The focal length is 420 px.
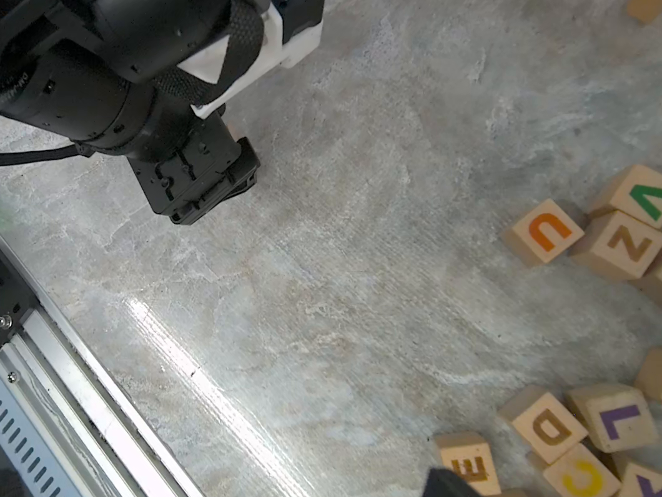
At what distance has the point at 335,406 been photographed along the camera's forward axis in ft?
1.099

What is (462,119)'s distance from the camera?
0.356 m

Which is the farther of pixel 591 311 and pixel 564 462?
pixel 591 311

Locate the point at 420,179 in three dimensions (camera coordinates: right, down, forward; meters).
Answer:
(0.064, -0.050, 0.352)

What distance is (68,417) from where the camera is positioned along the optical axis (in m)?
0.343

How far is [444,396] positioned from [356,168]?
0.173 meters

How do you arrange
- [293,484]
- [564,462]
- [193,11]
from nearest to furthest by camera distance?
[193,11] → [564,462] → [293,484]

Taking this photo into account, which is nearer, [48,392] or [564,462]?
[564,462]

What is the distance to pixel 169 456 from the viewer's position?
0.337 m

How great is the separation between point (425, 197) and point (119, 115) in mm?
238

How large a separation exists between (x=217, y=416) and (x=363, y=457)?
11.8 cm

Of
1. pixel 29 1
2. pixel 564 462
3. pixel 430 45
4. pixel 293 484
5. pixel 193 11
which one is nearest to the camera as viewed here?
pixel 29 1

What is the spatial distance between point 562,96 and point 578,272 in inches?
4.71

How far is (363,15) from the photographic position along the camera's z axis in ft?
1.216

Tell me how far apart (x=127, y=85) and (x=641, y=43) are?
0.356 metres

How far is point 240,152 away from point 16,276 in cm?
29.4

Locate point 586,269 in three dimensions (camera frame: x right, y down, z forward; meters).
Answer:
(0.168, 0.013, 0.339)

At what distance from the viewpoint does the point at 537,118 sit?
0.353 meters

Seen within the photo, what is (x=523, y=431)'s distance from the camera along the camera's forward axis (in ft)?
0.983

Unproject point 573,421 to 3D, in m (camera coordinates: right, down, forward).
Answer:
(0.142, 0.099, 0.299)

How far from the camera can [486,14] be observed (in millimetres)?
364

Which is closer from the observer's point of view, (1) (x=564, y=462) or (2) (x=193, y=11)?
(2) (x=193, y=11)

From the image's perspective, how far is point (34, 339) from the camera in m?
0.353
